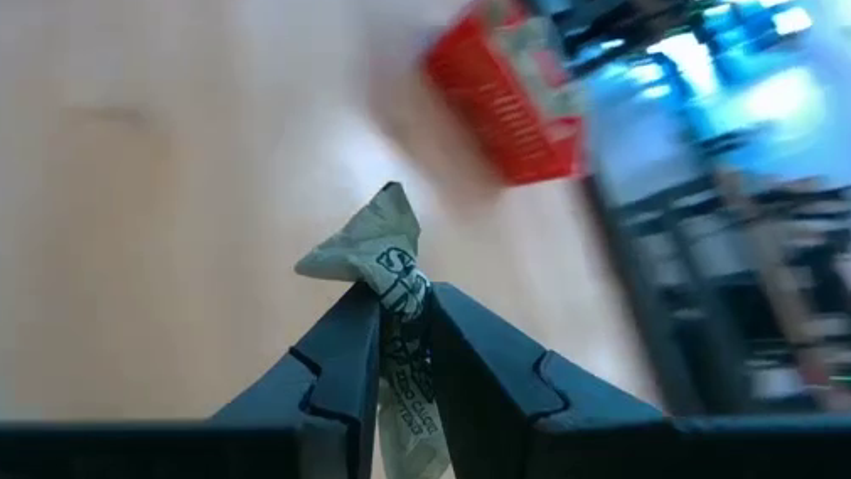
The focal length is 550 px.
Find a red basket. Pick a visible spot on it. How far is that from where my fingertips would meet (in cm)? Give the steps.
Where the fingertips would meet: pixel (415, 312), depth ≈ 10.9 cm
Red basket: pixel (511, 78), depth ≈ 37.4 cm
Forward = object depth − fingertip depth = 37.4 − 10.9 = 26.5 cm
Right of the fingertips ≈ 9.1 cm
Down from the fingertips ≈ -11.4 cm
Distance = √(forward² + right² + down²) = √(26.5² + 9.1² + (-11.4)²) = 30.2 cm
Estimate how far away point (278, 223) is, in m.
0.234
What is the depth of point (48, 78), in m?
0.182
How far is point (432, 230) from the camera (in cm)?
32.4
